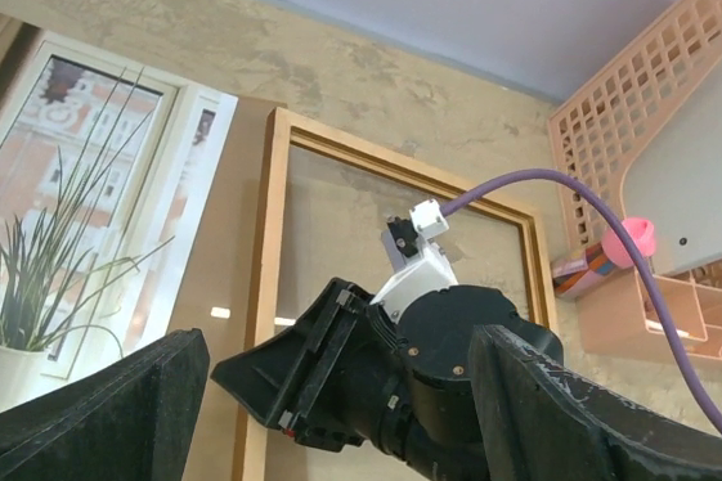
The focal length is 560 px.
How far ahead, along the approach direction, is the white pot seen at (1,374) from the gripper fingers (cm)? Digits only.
11.2

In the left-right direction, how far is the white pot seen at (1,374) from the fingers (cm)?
25.0 to the left

